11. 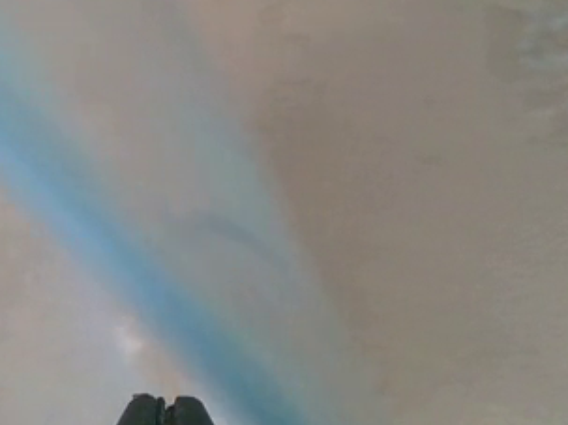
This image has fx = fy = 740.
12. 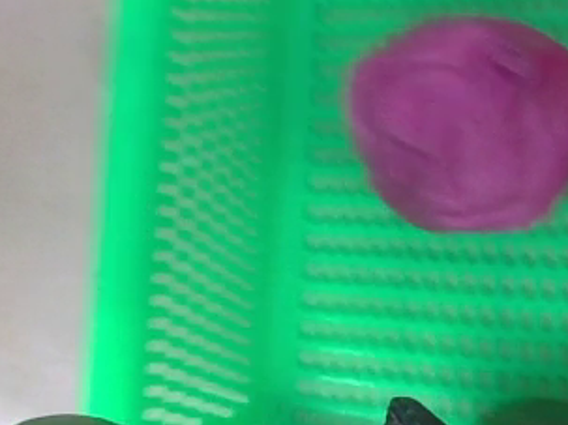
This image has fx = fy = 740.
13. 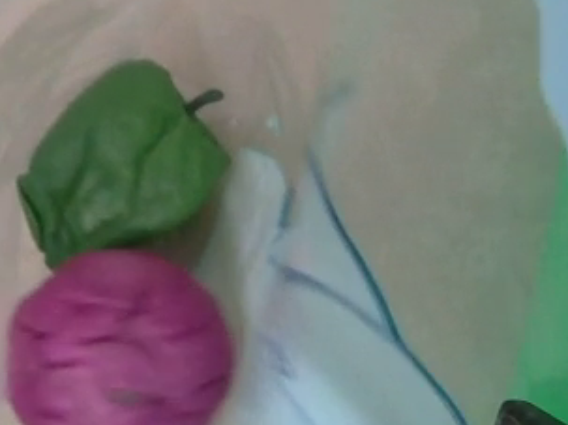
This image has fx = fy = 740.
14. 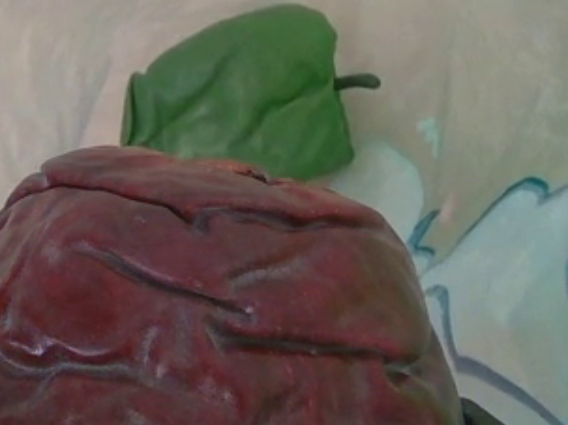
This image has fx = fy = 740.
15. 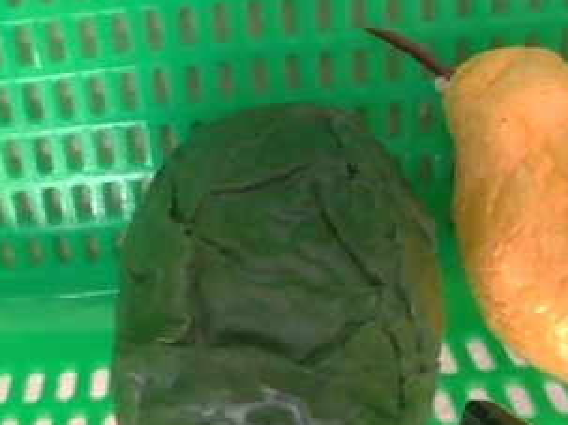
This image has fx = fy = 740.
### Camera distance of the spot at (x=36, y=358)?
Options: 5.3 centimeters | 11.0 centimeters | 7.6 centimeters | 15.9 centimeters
15.9 centimeters

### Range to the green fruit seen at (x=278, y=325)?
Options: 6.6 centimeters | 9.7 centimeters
9.7 centimeters

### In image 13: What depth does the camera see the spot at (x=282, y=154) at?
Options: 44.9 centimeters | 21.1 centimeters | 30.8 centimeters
30.8 centimeters

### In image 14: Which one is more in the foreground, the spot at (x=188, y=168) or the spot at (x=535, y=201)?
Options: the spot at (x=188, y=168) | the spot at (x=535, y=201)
the spot at (x=188, y=168)

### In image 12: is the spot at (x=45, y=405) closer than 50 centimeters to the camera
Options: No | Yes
Yes

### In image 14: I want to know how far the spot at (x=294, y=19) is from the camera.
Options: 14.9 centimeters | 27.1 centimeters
27.1 centimeters

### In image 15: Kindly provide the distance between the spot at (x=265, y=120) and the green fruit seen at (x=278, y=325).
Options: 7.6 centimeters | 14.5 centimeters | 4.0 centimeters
4.0 centimeters

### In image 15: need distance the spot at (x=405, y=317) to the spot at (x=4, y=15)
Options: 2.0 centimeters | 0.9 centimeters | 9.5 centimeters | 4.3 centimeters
9.5 centimeters

